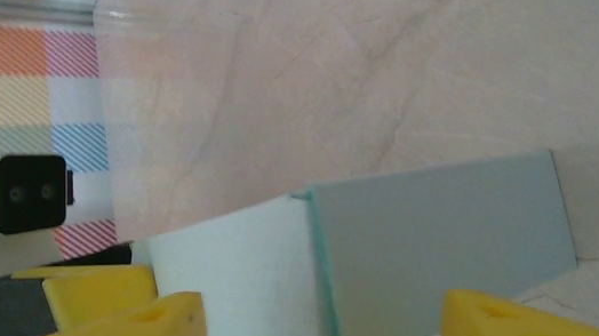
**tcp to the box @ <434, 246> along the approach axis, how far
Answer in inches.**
about 0.9 in

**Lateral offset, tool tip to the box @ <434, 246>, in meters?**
right: 0.028 m

